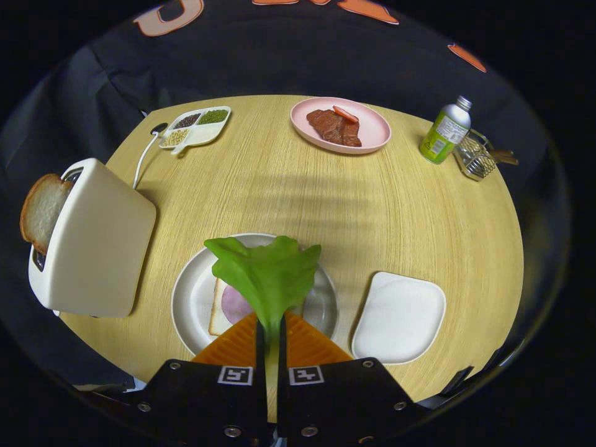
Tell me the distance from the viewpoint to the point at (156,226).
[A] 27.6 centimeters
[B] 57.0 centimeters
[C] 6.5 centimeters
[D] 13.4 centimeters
A
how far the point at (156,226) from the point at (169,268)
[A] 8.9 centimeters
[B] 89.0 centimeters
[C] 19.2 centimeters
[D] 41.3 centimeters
A
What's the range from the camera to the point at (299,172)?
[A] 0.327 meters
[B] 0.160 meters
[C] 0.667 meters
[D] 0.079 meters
A
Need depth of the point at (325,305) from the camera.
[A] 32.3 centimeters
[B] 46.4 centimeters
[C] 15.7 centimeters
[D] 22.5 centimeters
D
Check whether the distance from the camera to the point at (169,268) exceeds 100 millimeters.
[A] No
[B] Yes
B
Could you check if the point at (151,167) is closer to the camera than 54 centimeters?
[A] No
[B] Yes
B
